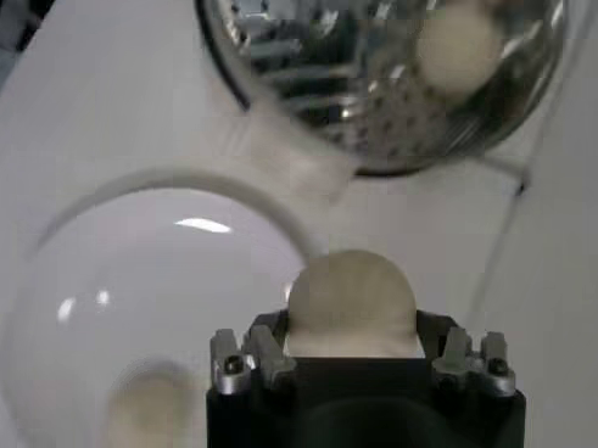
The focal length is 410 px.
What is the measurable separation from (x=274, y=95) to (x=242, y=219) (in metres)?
0.154

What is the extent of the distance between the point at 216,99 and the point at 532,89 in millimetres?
318

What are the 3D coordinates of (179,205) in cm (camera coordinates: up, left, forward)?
(1.9, 12.1, 42.6)

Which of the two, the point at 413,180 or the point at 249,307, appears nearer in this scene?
the point at 249,307

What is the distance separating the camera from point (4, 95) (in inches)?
16.51

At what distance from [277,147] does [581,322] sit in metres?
0.347

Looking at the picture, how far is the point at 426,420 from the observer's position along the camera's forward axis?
124 mm

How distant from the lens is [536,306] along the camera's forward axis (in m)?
0.441

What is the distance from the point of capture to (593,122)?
0.488 meters

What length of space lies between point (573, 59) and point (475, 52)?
37.8 cm

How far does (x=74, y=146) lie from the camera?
429mm

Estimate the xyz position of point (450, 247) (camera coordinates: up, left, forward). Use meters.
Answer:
(-0.032, -0.202, 0.523)

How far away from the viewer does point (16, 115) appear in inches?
16.54

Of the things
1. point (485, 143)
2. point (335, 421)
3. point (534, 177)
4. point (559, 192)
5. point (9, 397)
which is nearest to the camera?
point (335, 421)

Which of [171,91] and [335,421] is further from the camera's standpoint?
[171,91]

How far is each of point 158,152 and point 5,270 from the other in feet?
0.605

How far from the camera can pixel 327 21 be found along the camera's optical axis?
33.3cm

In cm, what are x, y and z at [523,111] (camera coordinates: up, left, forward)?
(8.5, -17.0, 29.2)

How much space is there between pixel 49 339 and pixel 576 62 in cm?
76.4

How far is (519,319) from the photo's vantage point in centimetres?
45.3

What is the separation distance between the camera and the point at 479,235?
0.533m

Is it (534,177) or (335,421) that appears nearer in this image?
(335,421)

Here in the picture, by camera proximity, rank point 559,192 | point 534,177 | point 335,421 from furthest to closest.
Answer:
point 534,177
point 559,192
point 335,421
